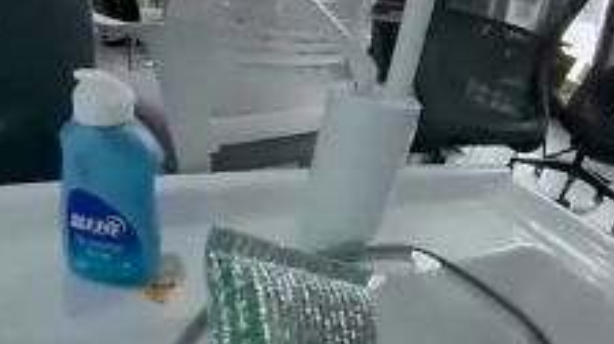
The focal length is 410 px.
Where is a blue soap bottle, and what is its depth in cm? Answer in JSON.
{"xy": [102, 208], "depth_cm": 19.7}
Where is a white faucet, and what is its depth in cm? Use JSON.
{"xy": [353, 156], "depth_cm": 22.7}
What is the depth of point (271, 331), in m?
0.12
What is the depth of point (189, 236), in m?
0.27
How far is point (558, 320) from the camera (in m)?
0.28
